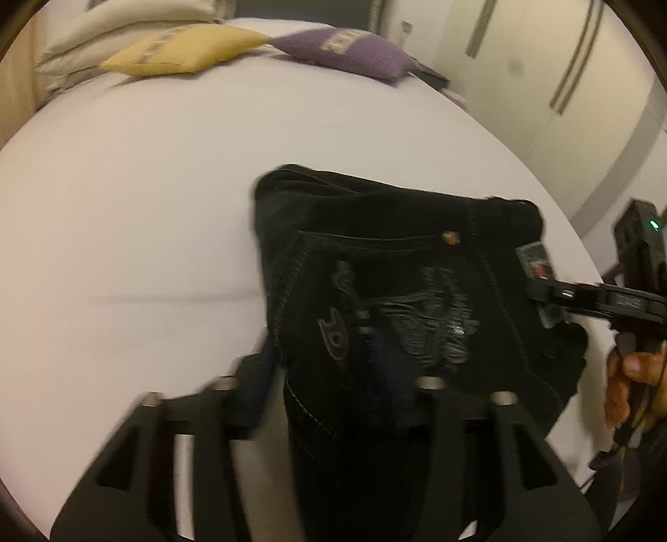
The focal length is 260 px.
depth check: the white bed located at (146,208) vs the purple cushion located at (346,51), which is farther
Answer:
The purple cushion.
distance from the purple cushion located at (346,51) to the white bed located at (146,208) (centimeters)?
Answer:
68.1 cm.
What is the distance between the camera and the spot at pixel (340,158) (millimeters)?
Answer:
244 mm.
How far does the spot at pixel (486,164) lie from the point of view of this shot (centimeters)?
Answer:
33.7 cm.
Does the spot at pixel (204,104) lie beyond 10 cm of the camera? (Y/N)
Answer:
Y.
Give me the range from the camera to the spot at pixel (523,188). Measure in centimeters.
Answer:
34.0 cm.
